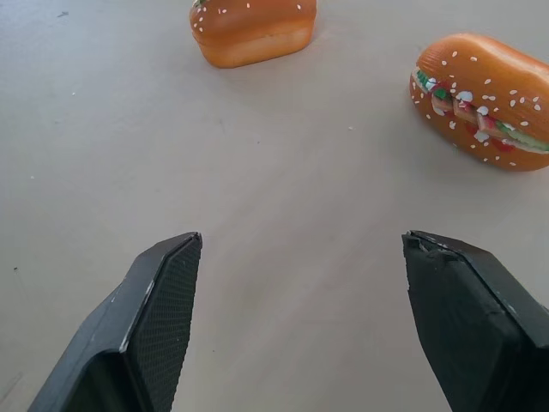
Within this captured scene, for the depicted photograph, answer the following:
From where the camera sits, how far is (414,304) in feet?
0.293

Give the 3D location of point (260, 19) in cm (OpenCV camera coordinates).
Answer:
(-0.6, -11.1, 19.8)

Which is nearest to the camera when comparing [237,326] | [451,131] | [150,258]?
[150,258]

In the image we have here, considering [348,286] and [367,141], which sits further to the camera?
[367,141]

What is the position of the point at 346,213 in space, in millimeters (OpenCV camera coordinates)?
(36, 4, 158)

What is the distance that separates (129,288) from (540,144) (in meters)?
0.186

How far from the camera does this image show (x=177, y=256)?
8.1cm

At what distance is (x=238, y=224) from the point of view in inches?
6.22

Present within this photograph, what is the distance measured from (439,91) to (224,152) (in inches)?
4.68

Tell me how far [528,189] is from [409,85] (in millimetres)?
85

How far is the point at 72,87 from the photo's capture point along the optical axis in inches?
8.63

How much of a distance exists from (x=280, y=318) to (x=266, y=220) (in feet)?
0.157

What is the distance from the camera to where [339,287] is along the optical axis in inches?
5.23

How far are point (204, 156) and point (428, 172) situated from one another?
11.8cm

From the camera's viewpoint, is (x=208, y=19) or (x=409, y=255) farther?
(x=208, y=19)

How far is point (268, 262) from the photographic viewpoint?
144mm

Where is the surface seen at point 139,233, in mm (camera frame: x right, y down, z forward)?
(-61, 13, 157)

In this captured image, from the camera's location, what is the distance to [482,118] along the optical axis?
0.167 metres

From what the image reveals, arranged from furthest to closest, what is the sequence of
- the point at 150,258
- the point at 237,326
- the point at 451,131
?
the point at 451,131 → the point at 237,326 → the point at 150,258

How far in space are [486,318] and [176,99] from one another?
198 mm

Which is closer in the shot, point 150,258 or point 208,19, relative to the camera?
point 150,258

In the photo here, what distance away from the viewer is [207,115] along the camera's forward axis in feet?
0.661

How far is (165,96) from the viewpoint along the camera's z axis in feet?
0.695
